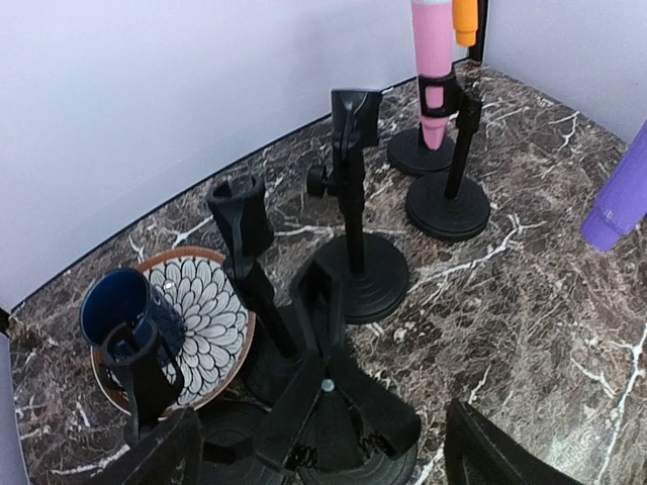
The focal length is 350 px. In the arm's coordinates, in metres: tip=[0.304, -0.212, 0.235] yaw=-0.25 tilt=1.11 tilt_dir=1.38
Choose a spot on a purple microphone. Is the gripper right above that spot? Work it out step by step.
Purple microphone: pixel (608, 227)
Spot straight below the gripper: (323, 428)
Gap right in the image ~ 0.161 m
Gap up in the image ~ 0.081 m
Image right, in the arm's axes = (cos(yaw), sin(yaw)) = (cos(-0.25), sin(-0.25)) = (0.969, -0.247)
Image up, in the arm's axes = (-sin(yaw), cos(yaw)) = (0.247, 0.969)
Move = gap right * image right + gap up * image up = 0.161 * (0.969, -0.247) + 0.081 * (0.247, 0.969) = (0.176, 0.039) m
Goal = tip + move = (0.304, -0.212) + (0.176, 0.039) = (0.480, -0.173) m
Distance to move = sqrt(0.176**2 + 0.039**2) = 0.180 m
Lined up (within 0.02 m)? 0.180 >= 0.02, so no
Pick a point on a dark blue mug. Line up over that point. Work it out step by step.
Dark blue mug: pixel (124, 297)
Spot straight below the gripper: (323, 428)
Gap right in the image ~ -0.231 m
Gap up in the image ~ 0.152 m
Image right, in the arm's axes = (cos(yaw), sin(yaw)) = (cos(-0.25), sin(-0.25)) = (0.969, -0.247)
Image up, in the arm's axes = (-sin(yaw), cos(yaw)) = (0.247, 0.969)
Move = gap right * image right + gap up * image up = -0.231 * (0.969, -0.247) + 0.152 * (0.247, 0.969) = (-0.186, 0.204) m
Goal = tip + move = (0.304, -0.212) + (-0.186, 0.204) = (0.118, -0.008) m
Distance to move = sqrt((-0.186)**2 + 0.204**2) = 0.276 m
Lined up before moving (within 0.02 m)? 0.276 >= 0.02, so no
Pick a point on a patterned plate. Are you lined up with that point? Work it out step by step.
Patterned plate: pixel (187, 273)
Spot straight below the gripper: (323, 428)
Gap right in the image ~ -0.185 m
Gap up in the image ~ 0.211 m
Image right, in the arm's axes = (cos(yaw), sin(yaw)) = (cos(-0.25), sin(-0.25)) = (0.969, -0.247)
Image up, in the arm's axes = (-sin(yaw), cos(yaw)) = (0.247, 0.969)
Move = gap right * image right + gap up * image up = -0.185 * (0.969, -0.247) + 0.211 * (0.247, 0.969) = (-0.127, 0.250) m
Goal = tip + move = (0.304, -0.212) + (-0.127, 0.250) = (0.177, 0.038) m
Distance to move = sqrt((-0.127)**2 + 0.250**2) = 0.280 m
Lined up (within 0.02 m)? 0.280 >= 0.02, so no
